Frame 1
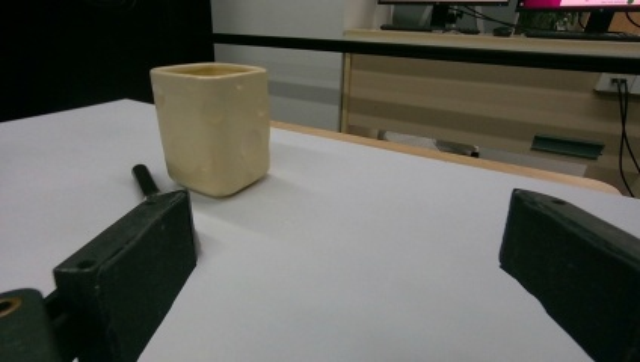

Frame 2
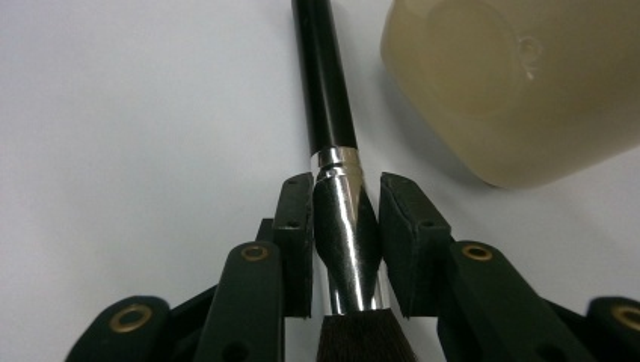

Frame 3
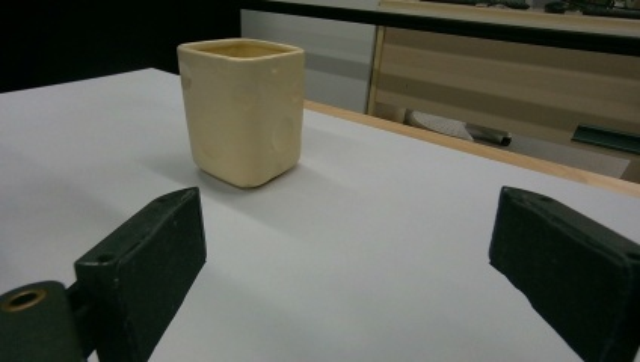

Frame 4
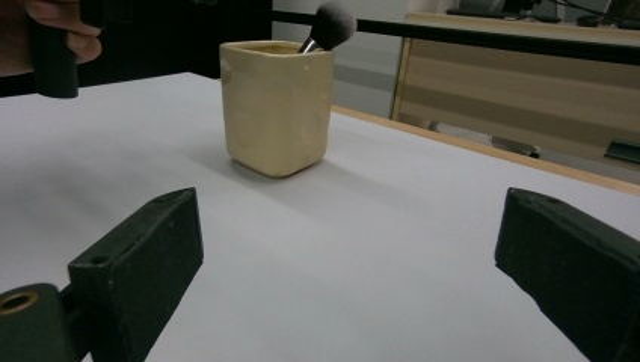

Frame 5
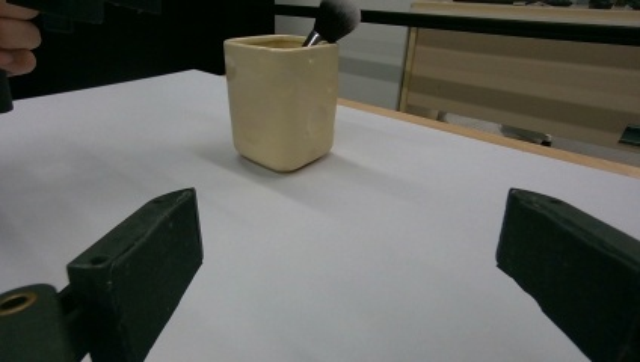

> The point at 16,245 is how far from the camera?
Roughly 21.2 centimetres from the viewpoint.
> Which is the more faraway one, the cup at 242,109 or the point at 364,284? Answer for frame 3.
The cup at 242,109 lies farther out.
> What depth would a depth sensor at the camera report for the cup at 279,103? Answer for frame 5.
Roughly 26.3 centimetres from the viewpoint.
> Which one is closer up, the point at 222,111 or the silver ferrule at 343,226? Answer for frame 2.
The silver ferrule at 343,226, it seems.
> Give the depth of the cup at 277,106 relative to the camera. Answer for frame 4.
The cup at 277,106 sits about 26.2 centimetres away.
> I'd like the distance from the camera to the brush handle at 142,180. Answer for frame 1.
Its depth is about 30.5 centimetres.
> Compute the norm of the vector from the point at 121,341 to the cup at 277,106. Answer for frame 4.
Close to 22.1 centimetres.
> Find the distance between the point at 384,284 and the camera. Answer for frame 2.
It's about 8.2 centimetres away.
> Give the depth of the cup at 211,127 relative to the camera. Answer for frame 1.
Its depth is about 26.5 centimetres.
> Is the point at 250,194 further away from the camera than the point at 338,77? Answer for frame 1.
no
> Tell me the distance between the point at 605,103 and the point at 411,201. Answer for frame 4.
roughly 123.2 centimetres
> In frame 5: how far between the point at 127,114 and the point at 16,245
Close to 26.0 centimetres.
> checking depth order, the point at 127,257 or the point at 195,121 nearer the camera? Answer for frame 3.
The nearer one is the point at 127,257.
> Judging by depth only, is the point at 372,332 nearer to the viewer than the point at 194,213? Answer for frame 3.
no
